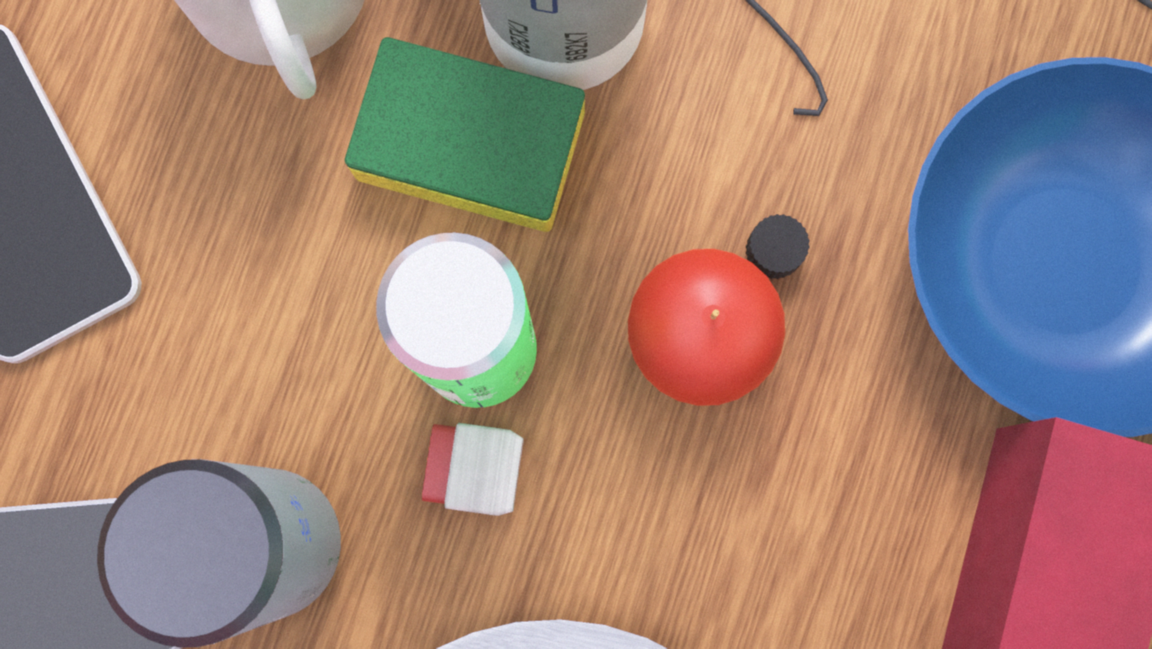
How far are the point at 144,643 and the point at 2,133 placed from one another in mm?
241

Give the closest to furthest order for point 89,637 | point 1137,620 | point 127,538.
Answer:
point 127,538 → point 1137,620 → point 89,637

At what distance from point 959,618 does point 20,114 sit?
1.569ft

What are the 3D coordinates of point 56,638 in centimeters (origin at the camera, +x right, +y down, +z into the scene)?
(-22.6, 13.7, 56.2)

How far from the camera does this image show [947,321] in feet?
1.854

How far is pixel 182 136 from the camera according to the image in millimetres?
602

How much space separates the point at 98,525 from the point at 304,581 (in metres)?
0.121

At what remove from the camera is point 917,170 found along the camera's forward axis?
1.966ft

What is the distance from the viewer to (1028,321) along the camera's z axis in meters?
0.585

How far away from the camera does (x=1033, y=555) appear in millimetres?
503

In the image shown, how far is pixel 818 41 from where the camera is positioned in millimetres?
608

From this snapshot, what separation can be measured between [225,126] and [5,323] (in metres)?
0.133

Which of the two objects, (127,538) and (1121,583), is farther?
(1121,583)

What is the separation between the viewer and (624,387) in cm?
58.5

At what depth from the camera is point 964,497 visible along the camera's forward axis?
57.8cm

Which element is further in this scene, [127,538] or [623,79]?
[623,79]

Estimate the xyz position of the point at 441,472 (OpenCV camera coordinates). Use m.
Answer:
(-0.059, 0.065, 0.570)
